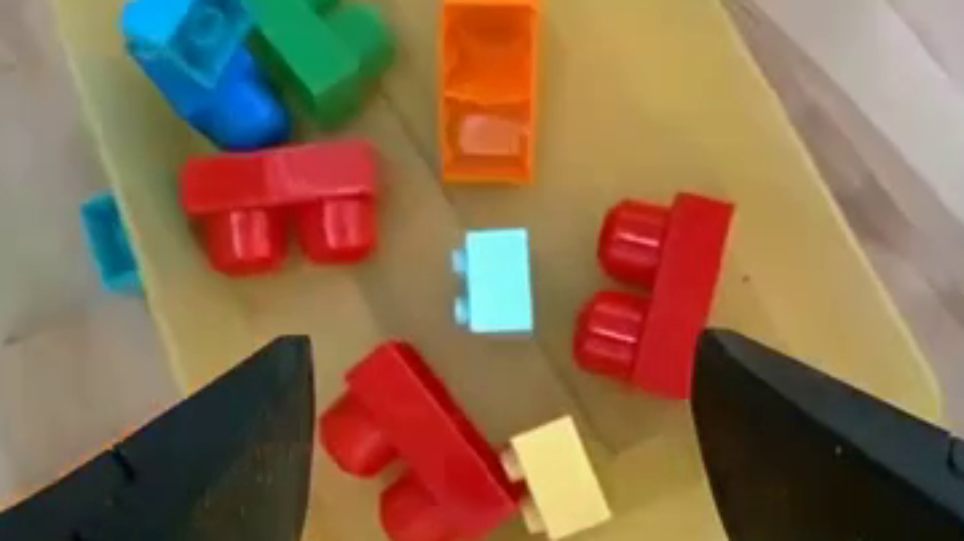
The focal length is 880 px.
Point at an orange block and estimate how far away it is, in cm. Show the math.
Pixel: (488, 14)
Endpoints: (440, 76), (536, 76)
Apparent size = 536 − 440 = 96 px
Physical size ≈ 3.1 cm
Depth = focal length × physical size ÷ apparent size = 880 × 3.1 ÷ 96 = 28.4 cm
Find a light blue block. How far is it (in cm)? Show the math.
Pixel: (494, 303)
Endpoints: (490, 232), (495, 334)
Apparent size = √((495 − 490)² + (334 − 232)²) = 102 px
Physical size ≈ 3.2 cm
Depth = focal length × physical size ÷ apparent size = 880 × 3.2 ÷ 102 = 27.6 cm
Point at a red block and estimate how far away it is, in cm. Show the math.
Pixel: (662, 242)
Endpoints: (628, 381), (670, 206)
Apparent size = √((670 − 628)² + (381 − 206)²) = 180 px
Physical size ≈ 5.6 cm
Depth = focal length × physical size ÷ apparent size = 880 × 5.6 ÷ 180 = 27.4 cm
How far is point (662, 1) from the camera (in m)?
0.326
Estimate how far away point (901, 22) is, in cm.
31.8
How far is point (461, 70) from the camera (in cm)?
28.3
